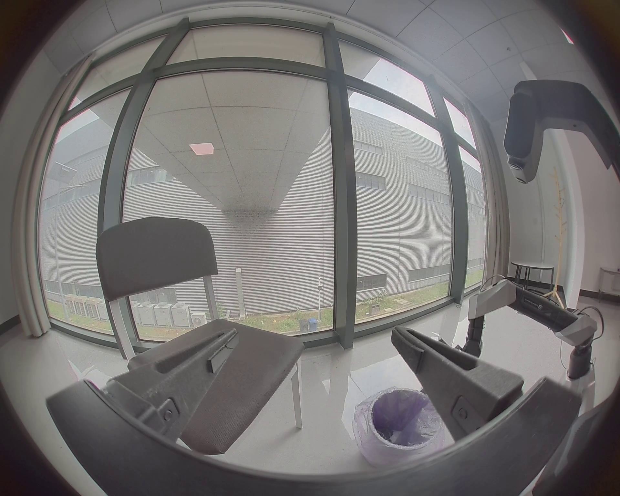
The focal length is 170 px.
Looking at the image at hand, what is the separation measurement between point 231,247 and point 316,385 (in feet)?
2.828

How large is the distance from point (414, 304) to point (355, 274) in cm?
85.1

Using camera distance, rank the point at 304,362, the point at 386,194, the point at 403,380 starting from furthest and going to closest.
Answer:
1. the point at 386,194
2. the point at 304,362
3. the point at 403,380

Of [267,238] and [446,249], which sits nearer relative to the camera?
[267,238]

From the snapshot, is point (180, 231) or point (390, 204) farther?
point (390, 204)

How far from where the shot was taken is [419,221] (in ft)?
4.072

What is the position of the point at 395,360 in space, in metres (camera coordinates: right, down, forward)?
(0.509, 0.678, 0.822)

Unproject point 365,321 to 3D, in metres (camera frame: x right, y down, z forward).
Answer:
(0.412, 0.556, 1.173)

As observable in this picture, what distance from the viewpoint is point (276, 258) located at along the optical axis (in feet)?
3.160

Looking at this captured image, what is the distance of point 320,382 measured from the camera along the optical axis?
0.704 m

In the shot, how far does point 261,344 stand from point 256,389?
0.504 feet

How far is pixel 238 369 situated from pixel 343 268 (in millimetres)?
760

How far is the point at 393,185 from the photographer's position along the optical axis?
114.3cm

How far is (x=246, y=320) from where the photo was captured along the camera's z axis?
0.944m

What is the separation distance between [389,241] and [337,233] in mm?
452

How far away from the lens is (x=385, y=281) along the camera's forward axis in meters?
1.187

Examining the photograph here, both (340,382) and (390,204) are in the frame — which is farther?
(390,204)

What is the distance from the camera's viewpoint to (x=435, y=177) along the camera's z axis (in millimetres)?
1275

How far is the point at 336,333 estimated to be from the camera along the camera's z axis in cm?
105.1

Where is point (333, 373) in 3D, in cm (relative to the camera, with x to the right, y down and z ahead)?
(12.2, 68.1, 76.7)

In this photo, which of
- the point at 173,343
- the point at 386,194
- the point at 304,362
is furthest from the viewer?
the point at 386,194

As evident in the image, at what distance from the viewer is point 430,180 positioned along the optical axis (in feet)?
4.130

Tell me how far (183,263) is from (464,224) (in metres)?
2.059
